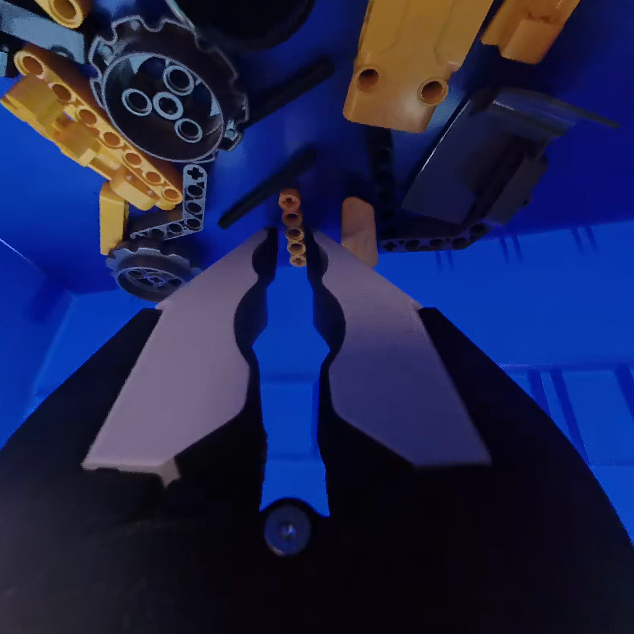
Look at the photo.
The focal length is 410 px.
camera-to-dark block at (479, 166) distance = 11.8 cm.
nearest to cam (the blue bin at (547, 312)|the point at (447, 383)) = The point at (447, 383).
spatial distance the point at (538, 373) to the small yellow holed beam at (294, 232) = 9.2 cm.
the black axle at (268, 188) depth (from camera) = 13.0 cm.
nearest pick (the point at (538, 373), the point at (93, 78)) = The point at (93, 78).
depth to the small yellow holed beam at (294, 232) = 14.5 cm.
